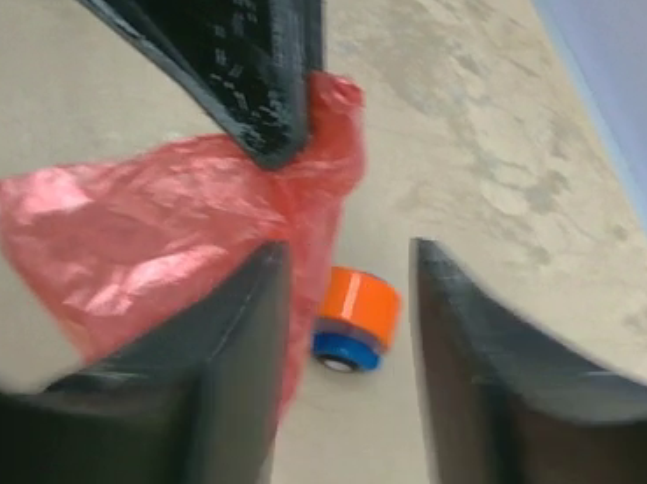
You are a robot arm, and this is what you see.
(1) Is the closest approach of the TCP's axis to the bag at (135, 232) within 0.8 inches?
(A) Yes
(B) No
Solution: (B) No
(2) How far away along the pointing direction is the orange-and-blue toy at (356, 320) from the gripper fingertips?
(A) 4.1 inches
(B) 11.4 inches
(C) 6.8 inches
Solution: (A) 4.1 inches
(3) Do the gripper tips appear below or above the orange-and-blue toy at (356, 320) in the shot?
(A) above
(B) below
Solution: (A) above
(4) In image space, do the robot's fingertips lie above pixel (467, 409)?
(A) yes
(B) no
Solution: (A) yes
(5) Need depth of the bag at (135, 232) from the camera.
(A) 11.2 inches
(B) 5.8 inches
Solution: (B) 5.8 inches
